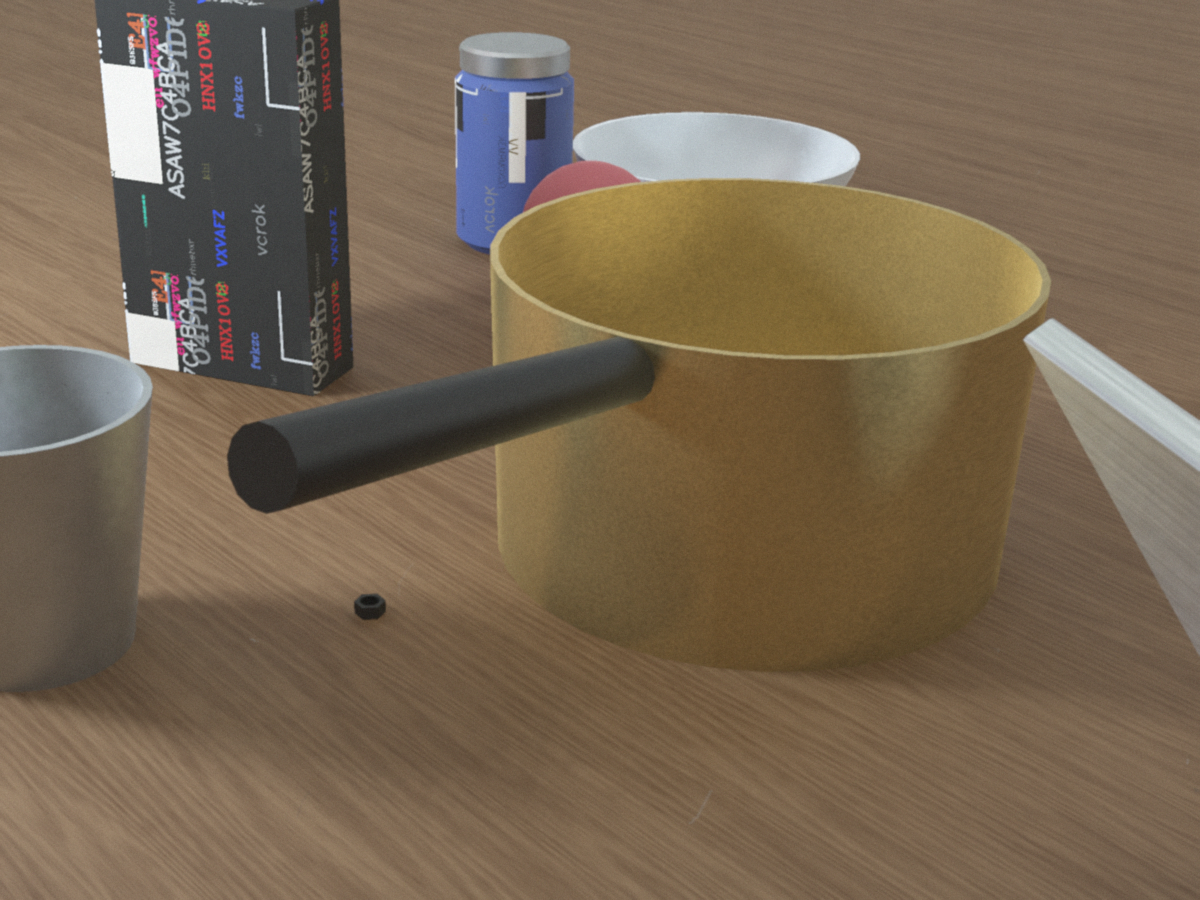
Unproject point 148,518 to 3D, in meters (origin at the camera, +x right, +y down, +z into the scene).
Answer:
(-0.176, 0.027, 0.649)

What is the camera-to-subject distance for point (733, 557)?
54.3 centimetres

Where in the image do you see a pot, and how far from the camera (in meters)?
(720, 446), 0.526 meters

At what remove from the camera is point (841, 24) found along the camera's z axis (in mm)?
1603

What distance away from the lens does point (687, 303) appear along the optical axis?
70.7 centimetres

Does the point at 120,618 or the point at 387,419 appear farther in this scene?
the point at 120,618

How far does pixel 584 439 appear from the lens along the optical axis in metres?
0.549

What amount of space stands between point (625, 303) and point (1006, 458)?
0.620 feet

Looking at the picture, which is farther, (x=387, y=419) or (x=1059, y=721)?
(x=1059, y=721)

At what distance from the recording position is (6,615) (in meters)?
0.521

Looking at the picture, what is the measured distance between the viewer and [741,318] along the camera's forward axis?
712mm

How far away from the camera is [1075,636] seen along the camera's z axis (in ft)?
1.929

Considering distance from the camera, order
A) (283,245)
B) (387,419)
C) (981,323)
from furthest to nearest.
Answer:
(283,245)
(981,323)
(387,419)

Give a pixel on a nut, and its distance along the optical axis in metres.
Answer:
(369, 606), 0.584 metres

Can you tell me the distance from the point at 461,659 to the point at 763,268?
0.766ft

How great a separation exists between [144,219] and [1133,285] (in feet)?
1.758

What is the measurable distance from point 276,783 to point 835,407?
0.674 feet

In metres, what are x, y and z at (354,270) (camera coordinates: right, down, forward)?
(-0.136, -0.099, 0.919)

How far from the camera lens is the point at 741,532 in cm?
53.9
